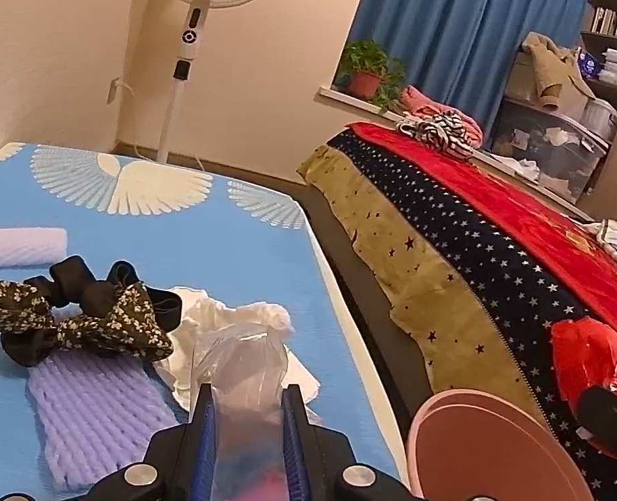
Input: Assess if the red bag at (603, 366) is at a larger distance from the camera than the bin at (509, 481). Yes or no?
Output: No.
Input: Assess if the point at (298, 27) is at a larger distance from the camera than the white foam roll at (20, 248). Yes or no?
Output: Yes.
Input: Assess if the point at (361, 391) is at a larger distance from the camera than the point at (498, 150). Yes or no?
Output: No.
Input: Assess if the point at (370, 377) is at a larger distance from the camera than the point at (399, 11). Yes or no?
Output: No.
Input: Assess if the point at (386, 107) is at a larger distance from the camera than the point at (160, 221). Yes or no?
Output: Yes.
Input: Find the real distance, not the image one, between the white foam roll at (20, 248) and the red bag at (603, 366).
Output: 42 centimeters.
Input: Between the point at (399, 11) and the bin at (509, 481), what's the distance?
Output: 242 centimeters.
